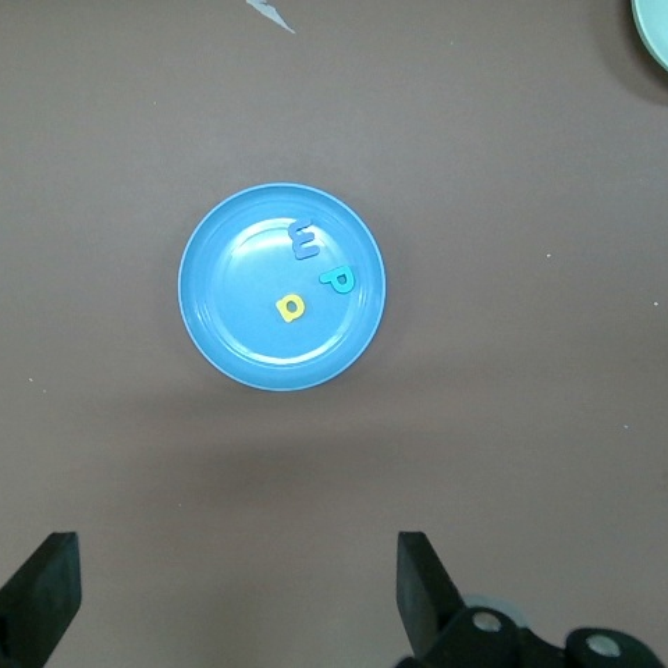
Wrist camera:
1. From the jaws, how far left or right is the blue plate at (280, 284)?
16 millimetres right
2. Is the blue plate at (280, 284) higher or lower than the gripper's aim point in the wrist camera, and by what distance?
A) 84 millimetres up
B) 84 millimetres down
A
